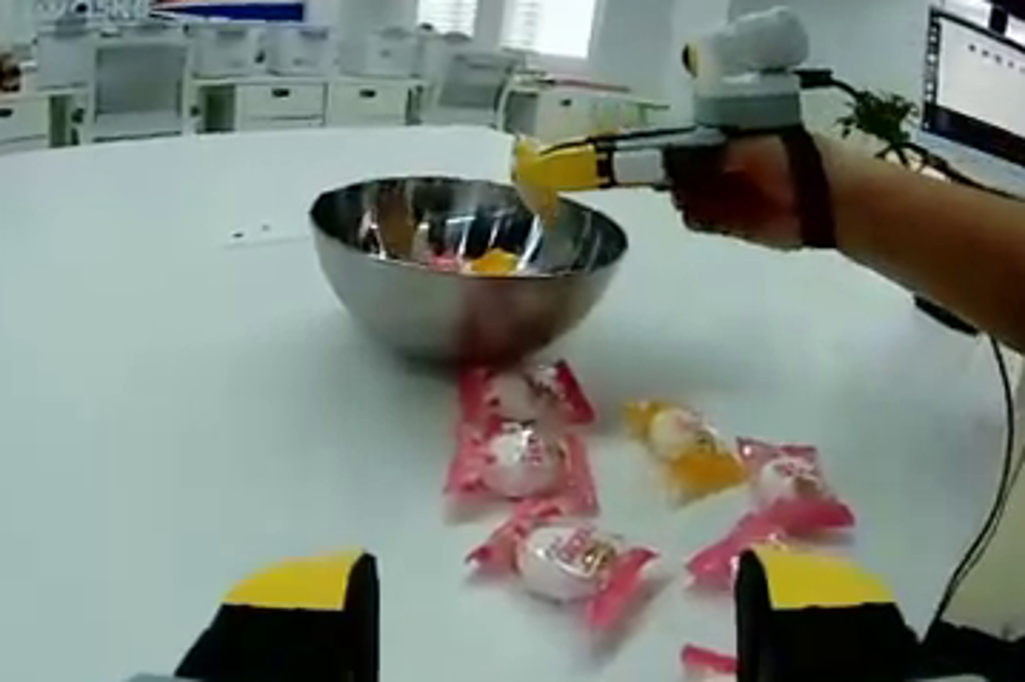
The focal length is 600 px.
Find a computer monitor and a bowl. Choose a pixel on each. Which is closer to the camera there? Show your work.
Computer monitor: at (1000, 101), depth ≈ 79.5 cm
Bowl: at (384, 232), depth ≈ 41.8 cm
Comparison: 41.8 < 79.5
Closer to the camera: bowl
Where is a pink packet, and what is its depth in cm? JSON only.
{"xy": [789, 486], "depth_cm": 27.2}
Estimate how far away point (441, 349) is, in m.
0.327
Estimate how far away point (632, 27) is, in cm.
427.3
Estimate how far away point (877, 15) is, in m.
4.100
